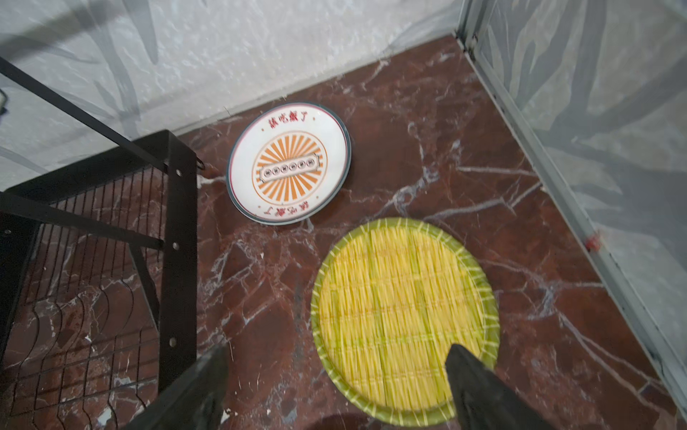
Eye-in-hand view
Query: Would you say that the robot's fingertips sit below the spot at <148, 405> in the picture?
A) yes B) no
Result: B
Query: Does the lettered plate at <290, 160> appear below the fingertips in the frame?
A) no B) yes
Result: A
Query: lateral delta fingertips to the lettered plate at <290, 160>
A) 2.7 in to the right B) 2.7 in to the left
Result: B
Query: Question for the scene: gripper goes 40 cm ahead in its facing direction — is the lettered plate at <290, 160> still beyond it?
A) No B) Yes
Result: A
